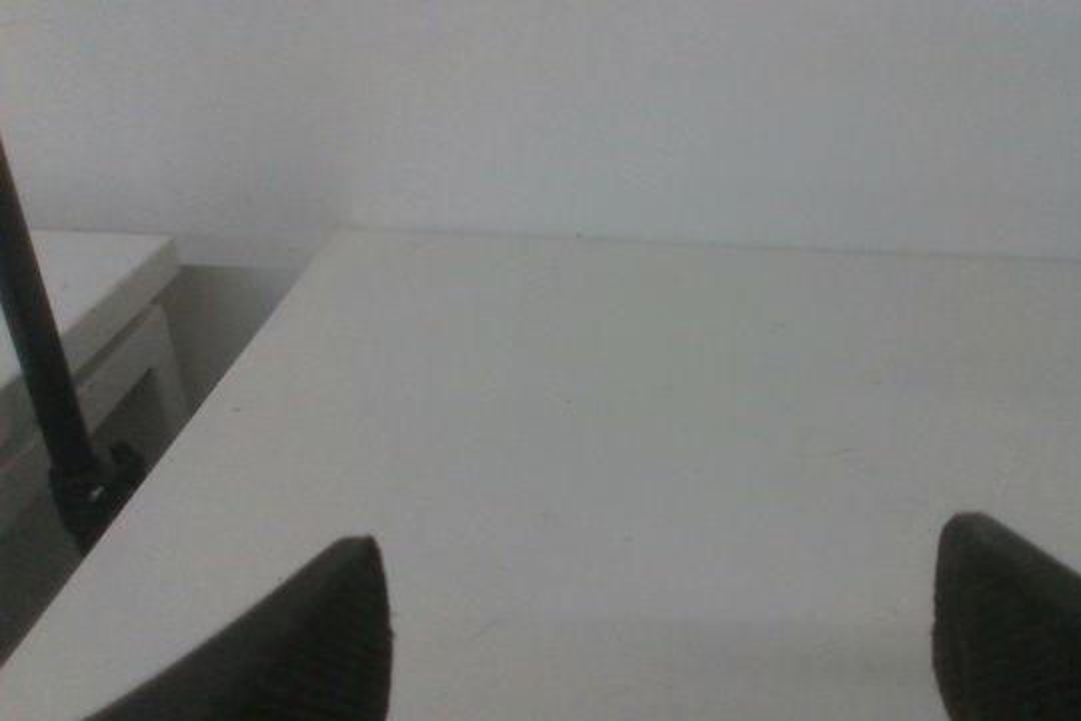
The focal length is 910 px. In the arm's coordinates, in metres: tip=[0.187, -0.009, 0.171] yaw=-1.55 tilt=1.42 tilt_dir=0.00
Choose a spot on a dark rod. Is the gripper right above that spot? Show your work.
Dark rod: at (51, 381)
Spot straight below the gripper: below the picture
Gap right in the picture ≈ -0.263 m
Gap up in the picture ≈ 0.275 m
Picture right, in the arm's axes = (cos(yaw), sin(yaw)) = (cos(-1.55), sin(-1.55)) = (0.021, -1.000)
Picture up, in the arm's axes = (-sin(yaw), cos(yaw)) = (1.000, 0.021)
Move = gap right × picture right + gap up × picture up = -0.263 × (0.021, -1.000) + 0.275 × (1.000, 0.021) = (0.269, 0.269) m
New position = tip + move = (0.187, -0.009) + (0.269, 0.269) = (0.456, 0.260) m
Length of the move = √(0.269² + 0.269²) = 0.380 m
Lined up (within 0.02 m)? 0.380 ≥ 0.02, so no
